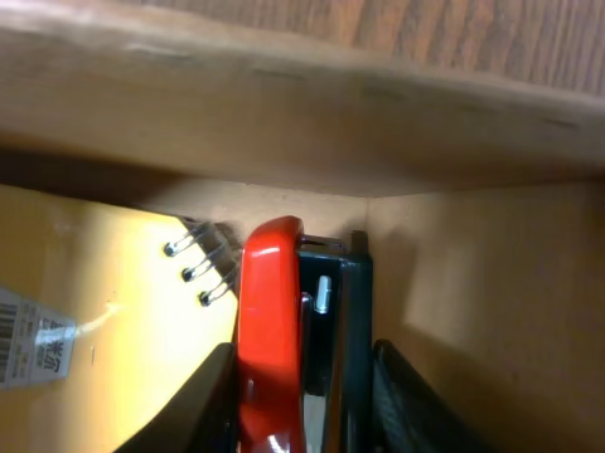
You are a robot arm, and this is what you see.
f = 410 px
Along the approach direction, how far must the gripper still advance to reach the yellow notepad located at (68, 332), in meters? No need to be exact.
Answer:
About 0.02 meters along the axis.
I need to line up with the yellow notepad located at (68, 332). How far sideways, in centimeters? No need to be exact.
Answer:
6 centimeters left, more or less.
